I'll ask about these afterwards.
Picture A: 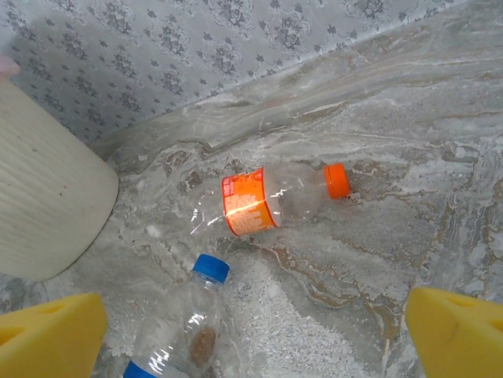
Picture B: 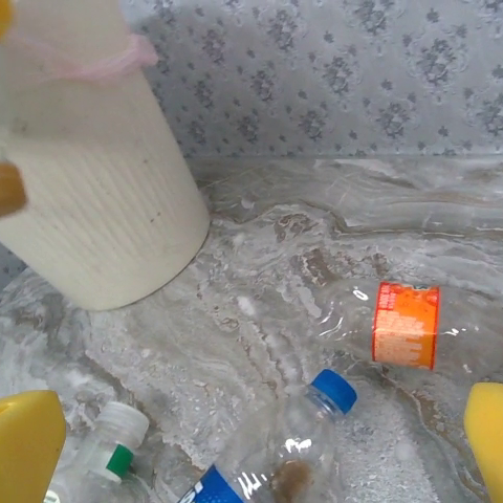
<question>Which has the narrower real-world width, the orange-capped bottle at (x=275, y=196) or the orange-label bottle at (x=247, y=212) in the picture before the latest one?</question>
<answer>orange-label bottle</answer>
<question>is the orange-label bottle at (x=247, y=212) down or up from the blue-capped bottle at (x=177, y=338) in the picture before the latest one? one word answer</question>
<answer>up</answer>
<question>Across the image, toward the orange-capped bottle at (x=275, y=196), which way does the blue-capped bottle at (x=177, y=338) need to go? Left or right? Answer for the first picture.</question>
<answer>right</answer>
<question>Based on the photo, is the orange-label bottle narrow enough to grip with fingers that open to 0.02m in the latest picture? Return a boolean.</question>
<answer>False</answer>
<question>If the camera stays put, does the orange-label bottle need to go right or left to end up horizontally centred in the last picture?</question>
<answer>left</answer>
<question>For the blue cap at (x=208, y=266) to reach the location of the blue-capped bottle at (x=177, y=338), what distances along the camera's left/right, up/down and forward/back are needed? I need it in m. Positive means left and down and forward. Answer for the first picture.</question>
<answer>[0.023, 0.054, -0.018]</answer>
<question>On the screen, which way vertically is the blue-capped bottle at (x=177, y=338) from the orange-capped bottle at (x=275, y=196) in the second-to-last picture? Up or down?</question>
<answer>down</answer>
